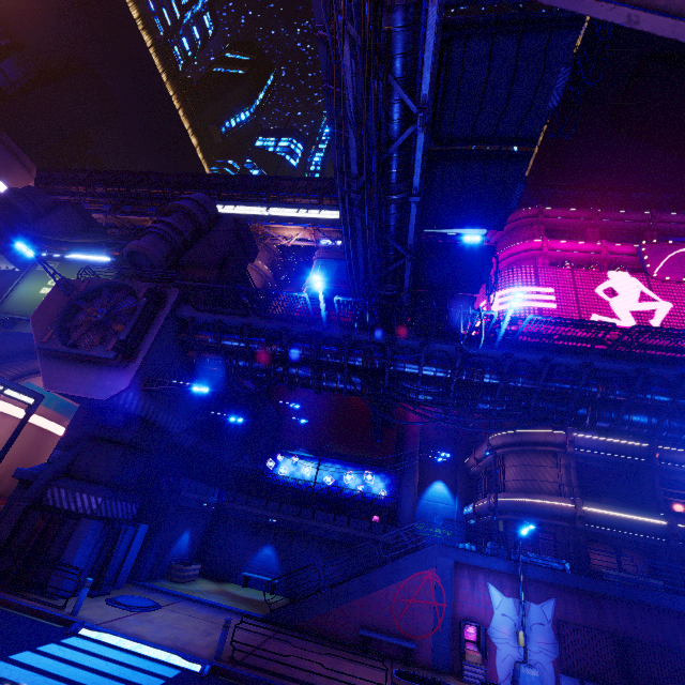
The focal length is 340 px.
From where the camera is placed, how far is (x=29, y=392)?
16141 mm

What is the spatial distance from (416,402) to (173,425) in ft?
43.4

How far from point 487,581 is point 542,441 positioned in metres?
11.7

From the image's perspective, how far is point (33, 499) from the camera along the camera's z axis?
1608 cm

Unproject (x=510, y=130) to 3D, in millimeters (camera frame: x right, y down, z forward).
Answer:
(6587, -8355, 13469)

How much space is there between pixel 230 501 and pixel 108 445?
11.0 metres

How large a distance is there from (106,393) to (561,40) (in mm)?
21211

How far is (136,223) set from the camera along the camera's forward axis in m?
53.4

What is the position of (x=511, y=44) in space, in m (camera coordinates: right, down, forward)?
(5.55, -9.82, 11.28)

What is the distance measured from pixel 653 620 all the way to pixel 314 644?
14.8m

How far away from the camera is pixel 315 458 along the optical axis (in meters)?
32.1

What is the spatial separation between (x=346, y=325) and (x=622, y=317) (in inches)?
973

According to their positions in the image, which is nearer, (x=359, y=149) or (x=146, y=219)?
(x=359, y=149)

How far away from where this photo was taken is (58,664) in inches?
358

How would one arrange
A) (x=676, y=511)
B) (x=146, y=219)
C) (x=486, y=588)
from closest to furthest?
(x=486, y=588)
(x=676, y=511)
(x=146, y=219)

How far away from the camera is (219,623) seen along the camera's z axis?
47.3ft

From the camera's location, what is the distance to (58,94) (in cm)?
6456

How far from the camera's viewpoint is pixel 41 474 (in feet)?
55.5

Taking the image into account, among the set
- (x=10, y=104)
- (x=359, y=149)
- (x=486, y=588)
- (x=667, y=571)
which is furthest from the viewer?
(x=10, y=104)

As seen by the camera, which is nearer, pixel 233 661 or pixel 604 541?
pixel 233 661

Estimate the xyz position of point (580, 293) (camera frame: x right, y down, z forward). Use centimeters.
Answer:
(1983, -405, 2852)

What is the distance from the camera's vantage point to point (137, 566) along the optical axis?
17812 mm

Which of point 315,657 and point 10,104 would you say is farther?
point 10,104
